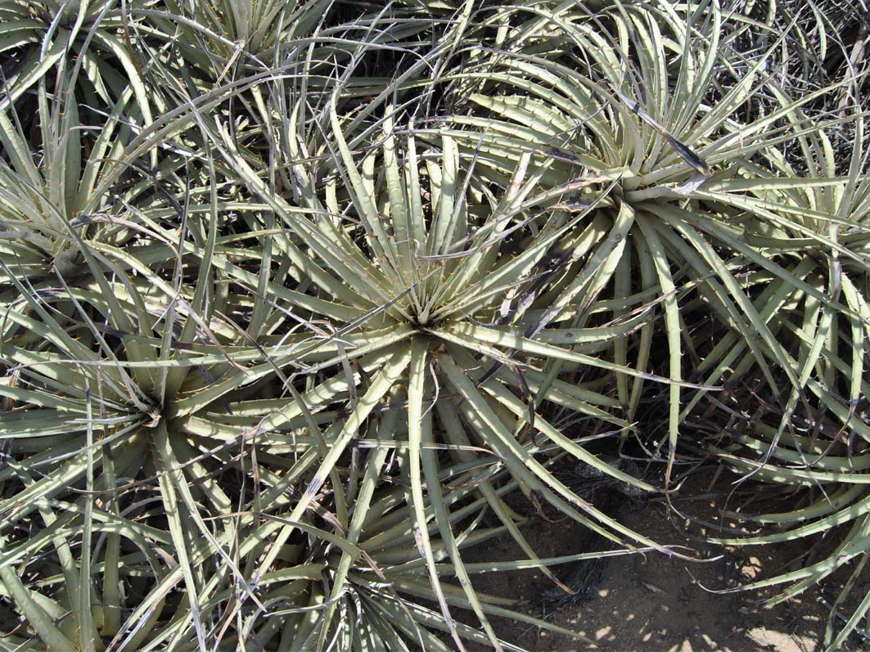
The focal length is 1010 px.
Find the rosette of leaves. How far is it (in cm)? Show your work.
Pixel: (442, 312)
Endpoints: (281, 92), (630, 543)
Size in the image = √((630 - 281)² + (543 - 92)²) = 570 px
True size ≈ 85.0 cm
Distance from the camera = focal length · true size / size in the image = 1010 · 85.0 / 570 = 150.6 cm
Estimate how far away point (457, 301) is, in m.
1.468
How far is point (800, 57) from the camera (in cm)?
195.4
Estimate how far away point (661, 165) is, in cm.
154.6
